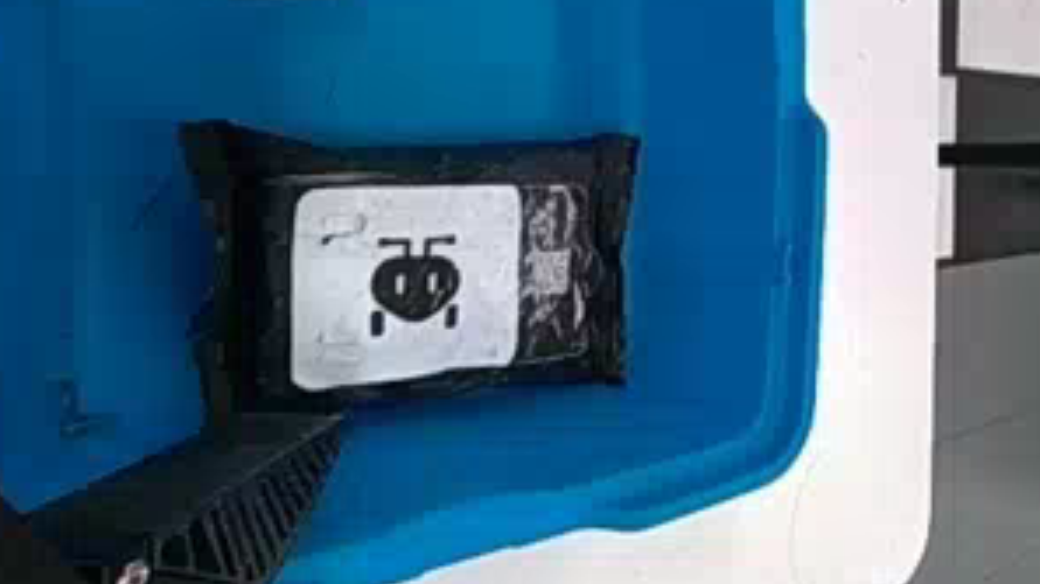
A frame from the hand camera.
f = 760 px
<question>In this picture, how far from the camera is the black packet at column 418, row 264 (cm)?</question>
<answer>21.0 cm.</answer>
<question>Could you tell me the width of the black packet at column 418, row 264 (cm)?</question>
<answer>Just about 6.9 cm.</answer>
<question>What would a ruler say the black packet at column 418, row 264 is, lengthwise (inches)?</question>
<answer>It's 4.8 in long.</answer>
